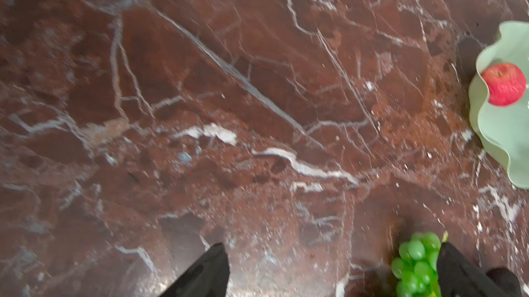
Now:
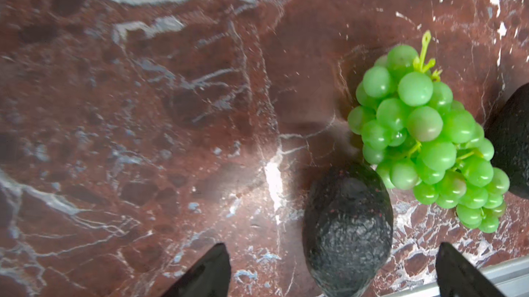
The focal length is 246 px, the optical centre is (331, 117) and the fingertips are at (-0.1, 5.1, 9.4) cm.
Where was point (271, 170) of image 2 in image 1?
[340, 287]
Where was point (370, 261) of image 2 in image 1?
out of view
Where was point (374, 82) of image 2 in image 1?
[415, 249]
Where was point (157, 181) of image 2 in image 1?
[278, 277]
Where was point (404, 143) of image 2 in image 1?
[424, 291]
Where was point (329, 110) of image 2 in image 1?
[379, 255]
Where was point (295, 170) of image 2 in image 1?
[353, 292]
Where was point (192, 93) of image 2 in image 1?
[314, 226]
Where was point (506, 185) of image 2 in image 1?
out of view
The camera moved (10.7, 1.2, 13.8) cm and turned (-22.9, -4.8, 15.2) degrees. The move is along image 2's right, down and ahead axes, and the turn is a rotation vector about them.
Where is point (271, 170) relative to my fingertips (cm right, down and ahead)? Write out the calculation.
Same point in image 1: (340, 287)
Lens distortion: small
Without the rotation = (340, 287) rotated by (22.9, 4.8, -15.2) degrees = (384, 161)
Disparity in x = 384 - 271 = 113 px
Pixels from centre = 384 - 331 = 53 px
Depth = (focal length * move right - pixels from centre * move ahead) / disparity = (246 * 10.7 - 53 * 13.8) / 113 = (2632.2 - 731.4) / 113 = 1900.8 / 113 = 16.8 cm
Right of the camera ~ -4.1 cm
Down from the camera ~ 3.4 cm
Offset = (right, down, depth) - fingertips = (-4.1, 3.4, 16.8) - (-0.1, 5.1, 9.4) = (-4.0, -1.7, 7.4) cm
Between the fingers? no
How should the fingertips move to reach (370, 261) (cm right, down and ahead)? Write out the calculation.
Same point in image 1: out of view, so can't triangulate
Depth by eye ~ 13.9 cm
Right of the camera ~ 2.2 cm
Down from the camera ~ 7.6 cm
Offset = (right, down, depth) - fingertips = (2.2, 7.6, 13.9) - (-0.1, 5.1, 9.4) = (2.3, 2.5, 4.5) cm
Between the fingers? no
